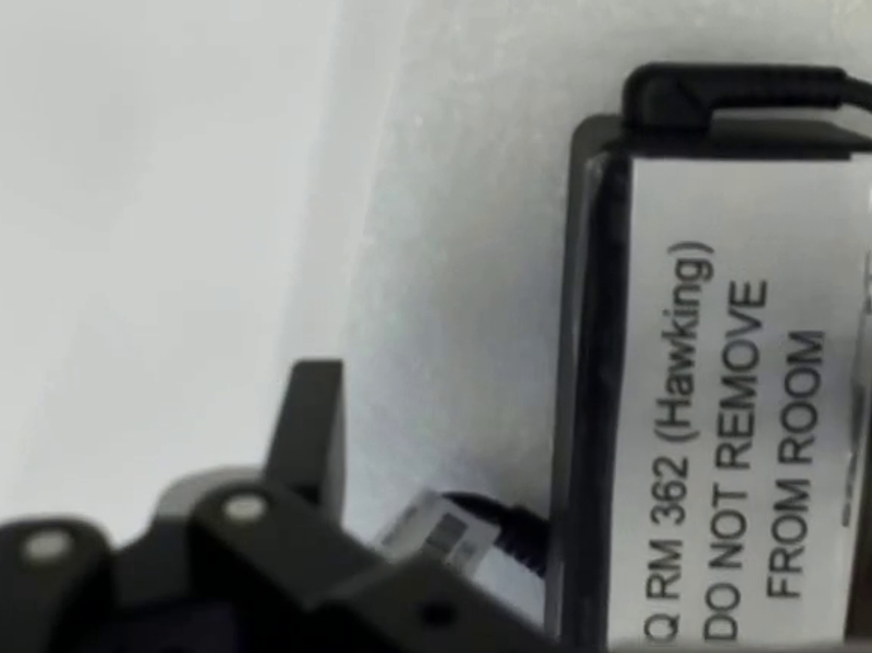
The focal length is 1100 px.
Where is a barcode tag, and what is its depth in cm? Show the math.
Location: (432, 524)
Opposite edges: (398, 517), (477, 562)
Size in pixels = √((477 − 398)² + (562 − 517)²) = 91 px
Real size ≈ 1.8 cm
Distance = focal length × real size / size in pixels = 1100 × 1.8 / 91 = 21.8 cm
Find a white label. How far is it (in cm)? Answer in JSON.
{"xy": [761, 233], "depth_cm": 17.5}
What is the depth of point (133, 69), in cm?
19.7
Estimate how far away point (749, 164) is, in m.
0.171
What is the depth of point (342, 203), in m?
0.207
